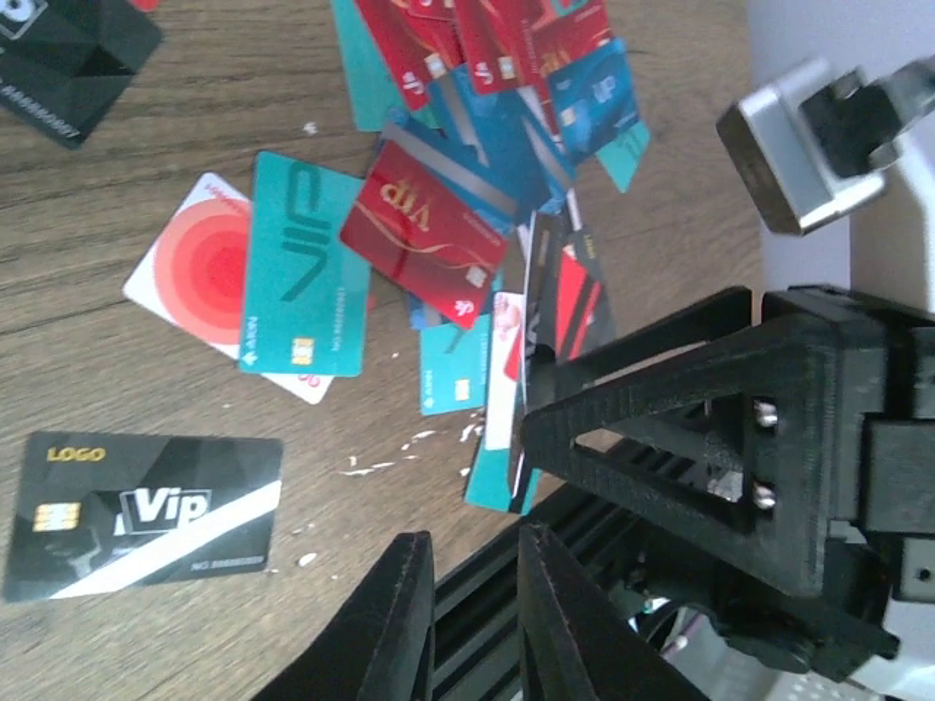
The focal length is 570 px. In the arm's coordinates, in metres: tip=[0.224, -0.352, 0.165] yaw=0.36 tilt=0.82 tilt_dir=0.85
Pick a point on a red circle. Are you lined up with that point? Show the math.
Red circle: pixel (202, 244)
Where the gripper would land if lowered straight down: (185, 429)
Offset right in the image ≈ 0.008 m
Offset up in the image ≈ 0.067 m
Image right, in the arm's axes = (cos(yaw), sin(yaw)) = (cos(0.36), sin(0.36)) = (0.936, 0.352)
Image up, in the arm's axes = (-sin(yaw), cos(yaw)) = (-0.352, 0.936)
Move = offset right * image right + offset up * image up = 0.008 * (0.936, 0.352) + 0.067 * (-0.352, 0.936) = (-0.016, 0.066) m
Goal = tip + move = (0.224, -0.352) + (-0.016, 0.066) = (0.208, -0.286) m
Distance to move = sqrt((-0.016)^2 + 0.066^2) = 0.068 m
Lined up (within 0.02 m)? 0.068 >= 0.02, so no
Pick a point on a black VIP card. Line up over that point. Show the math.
Black VIP card: pixel (119, 511)
Where the gripper would land if lowered straight down: (185, 429)
Offset right in the image ≈ -0.023 m
Offset up in the image ≈ -0.025 m
Image right, in the arm's axes = (cos(yaw), sin(yaw)) = (cos(0.36), sin(0.36)) = (0.936, 0.352)
Image up, in the arm's axes = (-sin(yaw), cos(yaw)) = (-0.352, 0.936)
Move = offset right * image right + offset up * image up = -0.023 * (0.936, 0.352) + (-0.025) * (-0.352, 0.936) = (-0.013, -0.031) m
Goal = tip + move = (0.224, -0.352) + (-0.013, -0.031) = (0.211, -0.383) m
Distance to move = sqrt((-0.013)^2 + (-0.031)^2) = 0.034 m
Lined up already (within 0.02 m)? 0.034 >= 0.02, so no
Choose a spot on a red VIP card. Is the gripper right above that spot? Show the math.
Red VIP card: pixel (406, 225)
Where the gripper would land if lowered straight down: (185, 429)
Offset right in the image ≈ 0.098 m
Offset up in the image ≈ 0.082 m
Image right, in the arm's axes = (cos(yaw), sin(yaw)) = (cos(0.36), sin(0.36)) = (0.936, 0.352)
Image up, in the arm's axes = (-sin(yaw), cos(yaw)) = (-0.352, 0.936)
Move = offset right * image right + offset up * image up = 0.098 * (0.936, 0.352) + 0.082 * (-0.352, 0.936) = (0.063, 0.111) m
Goal = tip + move = (0.224, -0.352) + (0.063, 0.111) = (0.287, -0.241) m
Distance to move = sqrt(0.063^2 + 0.111^2) = 0.128 m
Lined up (within 0.02 m)? 0.128 >= 0.02, so no
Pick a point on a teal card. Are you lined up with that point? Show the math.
Teal card: pixel (307, 281)
Where the gripper would land if lowered straight down: (185, 429)
Offset right in the image ≈ 0.049 m
Offset up in the image ≈ 0.055 m
Image right, in the arm's axes = (cos(yaw), sin(yaw)) = (cos(0.36), sin(0.36)) = (0.936, 0.352)
Image up, in the arm's axes = (-sin(yaw), cos(yaw)) = (-0.352, 0.936)
Move = offset right * image right + offset up * image up = 0.049 * (0.936, 0.352) + 0.055 * (-0.352, 0.936) = (0.027, 0.069) m
Goal = tip + move = (0.224, -0.352) + (0.027, 0.069) = (0.251, -0.283) m
Distance to move = sqrt(0.027^2 + 0.069^2) = 0.074 m
Lined up (within 0.02 m)? 0.074 >= 0.02, so no
